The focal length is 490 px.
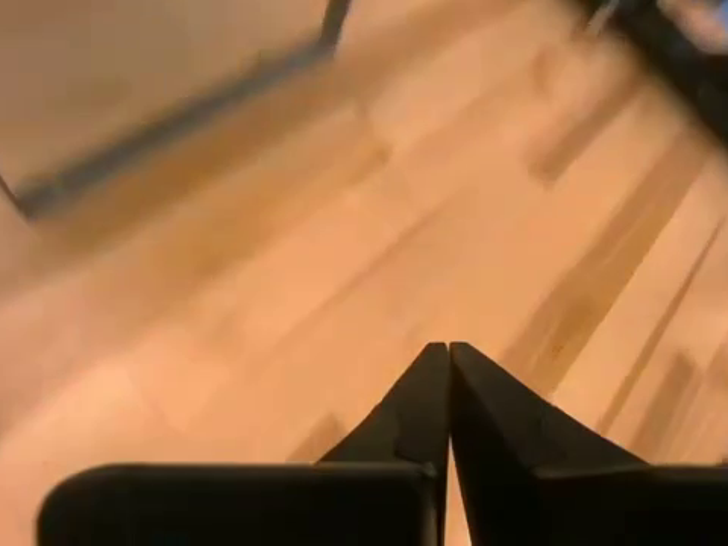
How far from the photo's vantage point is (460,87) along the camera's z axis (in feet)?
1.186

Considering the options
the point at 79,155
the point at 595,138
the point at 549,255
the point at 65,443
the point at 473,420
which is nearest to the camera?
the point at 473,420

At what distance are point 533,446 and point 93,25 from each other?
33.1cm

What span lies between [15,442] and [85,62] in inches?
7.73

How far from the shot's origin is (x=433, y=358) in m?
0.094

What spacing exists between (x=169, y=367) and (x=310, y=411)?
0.069m

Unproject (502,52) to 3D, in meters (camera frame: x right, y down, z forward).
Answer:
(0.113, -0.179, 0.391)

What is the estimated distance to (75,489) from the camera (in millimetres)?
36

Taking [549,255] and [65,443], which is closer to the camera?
[65,443]

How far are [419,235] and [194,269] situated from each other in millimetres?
130

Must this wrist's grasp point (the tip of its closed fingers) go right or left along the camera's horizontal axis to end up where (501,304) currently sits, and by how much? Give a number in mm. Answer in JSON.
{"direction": "right", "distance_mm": 67}

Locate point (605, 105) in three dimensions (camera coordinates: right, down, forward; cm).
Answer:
(20.9, -14.5, 40.6)

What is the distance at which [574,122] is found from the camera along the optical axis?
386 millimetres

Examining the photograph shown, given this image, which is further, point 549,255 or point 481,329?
point 549,255

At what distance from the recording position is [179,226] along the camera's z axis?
10.36 inches

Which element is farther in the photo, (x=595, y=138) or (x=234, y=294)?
(x=595, y=138)

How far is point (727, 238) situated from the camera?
0.393m

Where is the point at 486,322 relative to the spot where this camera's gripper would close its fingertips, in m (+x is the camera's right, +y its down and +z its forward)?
(0.055, 0.010, 0.188)

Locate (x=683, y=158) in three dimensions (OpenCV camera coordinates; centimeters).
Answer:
(28.7, -10.3, 41.4)

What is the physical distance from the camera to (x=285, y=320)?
0.261 metres

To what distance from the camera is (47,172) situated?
0.253 m

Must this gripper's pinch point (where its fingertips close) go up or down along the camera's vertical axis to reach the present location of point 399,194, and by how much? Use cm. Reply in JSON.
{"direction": "up", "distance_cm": 6.9}

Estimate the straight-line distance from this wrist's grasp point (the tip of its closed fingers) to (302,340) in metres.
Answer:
0.161

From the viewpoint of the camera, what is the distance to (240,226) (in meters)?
0.272

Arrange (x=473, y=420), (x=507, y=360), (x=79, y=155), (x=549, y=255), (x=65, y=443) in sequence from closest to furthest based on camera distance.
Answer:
(x=473, y=420) < (x=65, y=443) < (x=79, y=155) < (x=507, y=360) < (x=549, y=255)

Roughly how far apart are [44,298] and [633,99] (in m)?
0.461

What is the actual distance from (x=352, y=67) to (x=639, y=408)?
0.298m
